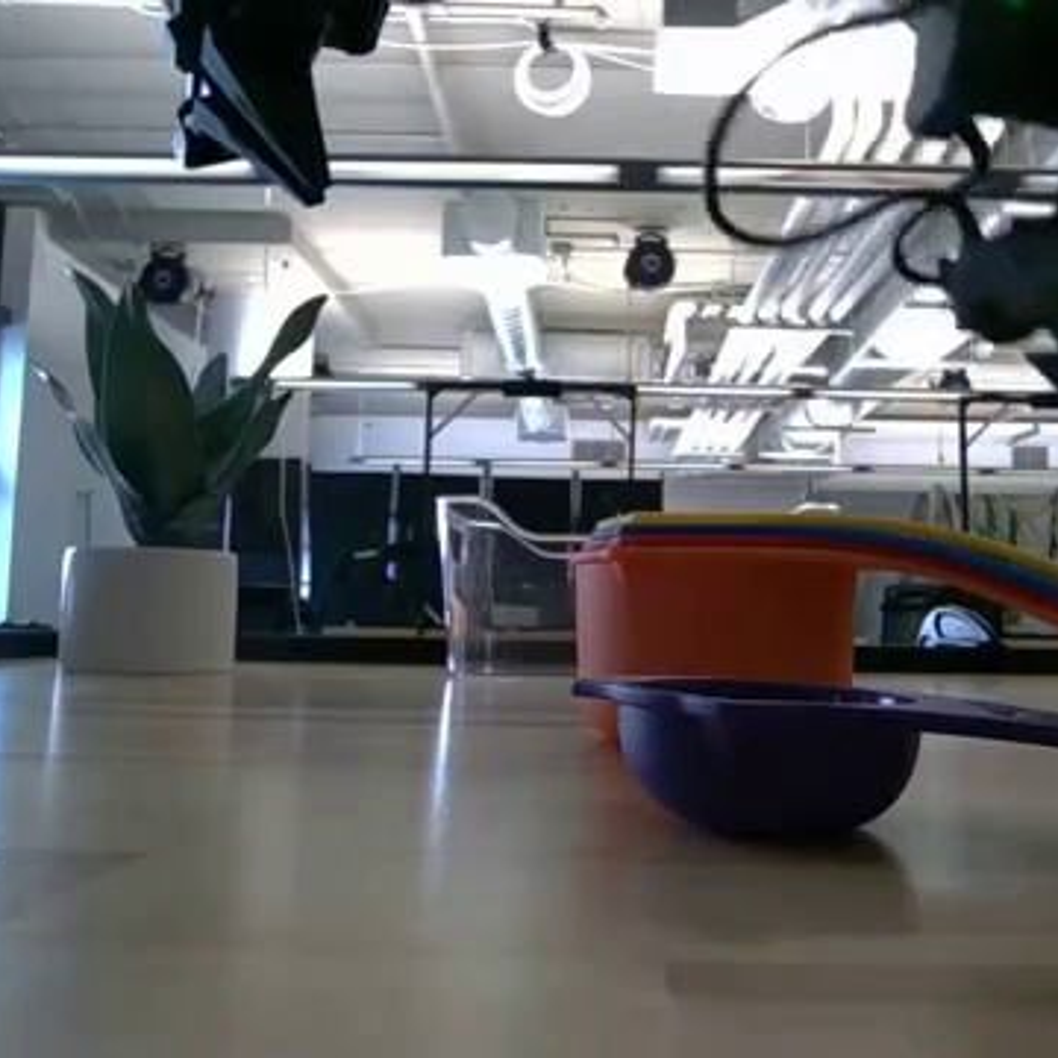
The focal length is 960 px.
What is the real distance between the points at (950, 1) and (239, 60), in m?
0.307
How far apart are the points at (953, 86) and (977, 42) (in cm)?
1.7
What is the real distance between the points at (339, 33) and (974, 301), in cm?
37.2
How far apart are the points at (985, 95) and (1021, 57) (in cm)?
1.7
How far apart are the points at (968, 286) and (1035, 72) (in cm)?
8.9
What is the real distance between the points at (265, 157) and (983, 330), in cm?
35.3
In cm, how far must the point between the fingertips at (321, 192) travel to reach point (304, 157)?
1.9
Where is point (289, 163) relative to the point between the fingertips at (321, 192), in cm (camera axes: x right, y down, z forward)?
-1.2, -1.0, -1.1
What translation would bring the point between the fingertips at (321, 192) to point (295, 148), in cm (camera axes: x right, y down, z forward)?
-0.8, -1.5, -1.6
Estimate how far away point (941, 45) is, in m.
0.360
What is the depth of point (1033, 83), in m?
0.355
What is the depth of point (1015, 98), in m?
0.361
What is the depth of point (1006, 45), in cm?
34.6
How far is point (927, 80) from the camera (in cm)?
37.1
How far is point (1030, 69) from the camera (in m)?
0.351
